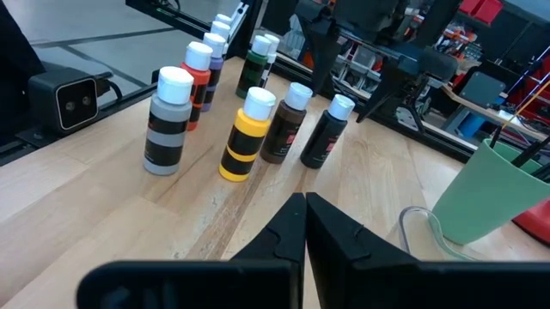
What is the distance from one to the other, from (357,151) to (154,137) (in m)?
0.332

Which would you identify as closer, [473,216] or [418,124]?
[473,216]

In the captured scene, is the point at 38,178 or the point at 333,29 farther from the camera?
the point at 333,29

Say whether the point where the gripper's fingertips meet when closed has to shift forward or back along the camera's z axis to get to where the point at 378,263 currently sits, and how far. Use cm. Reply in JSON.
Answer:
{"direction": "back", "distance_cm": 5.3}

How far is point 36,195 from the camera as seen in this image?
0.207 m

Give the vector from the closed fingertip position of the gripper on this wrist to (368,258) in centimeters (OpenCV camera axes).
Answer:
(0.9, 0.3, -5.1)

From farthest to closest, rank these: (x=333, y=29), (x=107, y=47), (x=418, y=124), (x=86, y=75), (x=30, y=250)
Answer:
(x=107, y=47) → (x=418, y=124) → (x=333, y=29) → (x=86, y=75) → (x=30, y=250)

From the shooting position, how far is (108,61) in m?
2.006

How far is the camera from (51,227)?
0.632 ft

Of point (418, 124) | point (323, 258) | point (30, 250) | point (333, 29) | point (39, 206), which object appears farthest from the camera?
point (418, 124)

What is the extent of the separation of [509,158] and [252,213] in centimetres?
30.8

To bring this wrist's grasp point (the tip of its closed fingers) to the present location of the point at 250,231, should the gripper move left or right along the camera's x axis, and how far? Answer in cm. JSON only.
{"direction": "left", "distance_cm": 3.4}

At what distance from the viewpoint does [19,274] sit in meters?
0.166

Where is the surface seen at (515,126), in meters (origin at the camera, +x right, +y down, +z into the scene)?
(1.590, -0.194, 1.840)

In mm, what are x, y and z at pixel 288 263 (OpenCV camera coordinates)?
(2, 14, 35)

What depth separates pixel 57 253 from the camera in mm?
182

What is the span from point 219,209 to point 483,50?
185.19 inches

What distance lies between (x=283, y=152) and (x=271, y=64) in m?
0.197

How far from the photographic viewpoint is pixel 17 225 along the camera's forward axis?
186 millimetres

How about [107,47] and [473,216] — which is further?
[107,47]

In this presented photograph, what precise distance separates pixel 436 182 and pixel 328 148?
256mm

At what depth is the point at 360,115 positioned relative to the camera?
0.320 meters

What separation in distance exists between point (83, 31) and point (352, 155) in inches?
103.95

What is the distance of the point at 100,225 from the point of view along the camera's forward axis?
8.16 inches

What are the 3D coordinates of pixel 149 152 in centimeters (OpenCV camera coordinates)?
(-11.5, -0.3, 25.3)

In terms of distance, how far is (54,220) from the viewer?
0.648 feet

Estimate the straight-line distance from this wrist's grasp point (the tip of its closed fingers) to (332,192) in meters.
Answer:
0.247
